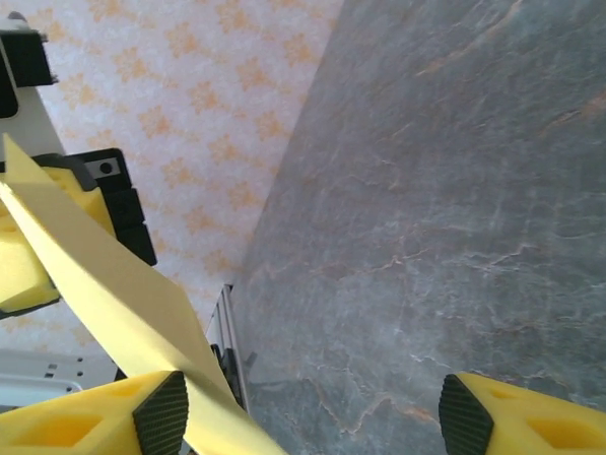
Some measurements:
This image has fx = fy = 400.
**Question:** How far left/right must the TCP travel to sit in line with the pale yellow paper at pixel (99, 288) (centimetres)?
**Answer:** Left 5.1 centimetres

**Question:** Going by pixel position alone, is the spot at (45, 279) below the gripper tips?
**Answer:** No

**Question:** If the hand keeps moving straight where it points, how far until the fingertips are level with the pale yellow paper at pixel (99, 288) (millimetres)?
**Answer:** Around 12 millimetres

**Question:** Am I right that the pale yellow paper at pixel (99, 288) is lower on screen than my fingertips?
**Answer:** No

